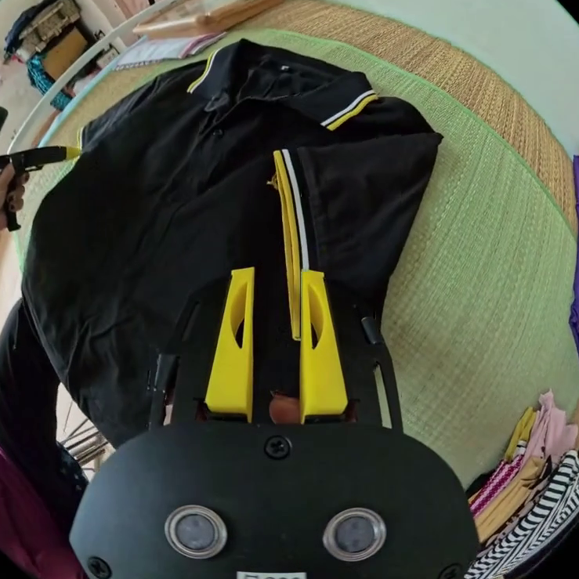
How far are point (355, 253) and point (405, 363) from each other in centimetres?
11.3

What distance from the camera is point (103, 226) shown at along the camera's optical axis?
21.4 cm

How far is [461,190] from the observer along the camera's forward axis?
0.191 metres

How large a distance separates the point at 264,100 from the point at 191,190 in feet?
0.436

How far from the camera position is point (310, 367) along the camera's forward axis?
7.2 centimetres

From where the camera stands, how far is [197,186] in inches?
8.18

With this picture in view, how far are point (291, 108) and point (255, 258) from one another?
0.173 m

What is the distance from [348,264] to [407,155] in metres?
0.138

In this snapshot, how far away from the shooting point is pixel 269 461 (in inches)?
1.71

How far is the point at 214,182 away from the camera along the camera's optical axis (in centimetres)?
20.6

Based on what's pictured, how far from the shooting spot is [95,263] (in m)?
0.209

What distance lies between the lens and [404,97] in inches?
7.88

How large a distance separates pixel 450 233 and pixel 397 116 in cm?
14.0

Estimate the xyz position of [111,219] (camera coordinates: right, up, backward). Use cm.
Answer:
(-22.6, 8.6, -21.4)

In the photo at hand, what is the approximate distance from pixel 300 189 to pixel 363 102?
0.432 feet

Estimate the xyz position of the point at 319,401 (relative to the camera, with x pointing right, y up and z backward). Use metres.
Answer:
(0.009, -0.035, -0.063)

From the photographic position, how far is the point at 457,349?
18.1 cm

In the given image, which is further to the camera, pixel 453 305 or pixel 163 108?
pixel 163 108

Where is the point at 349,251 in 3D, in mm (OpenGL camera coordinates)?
(55, 33, -192)
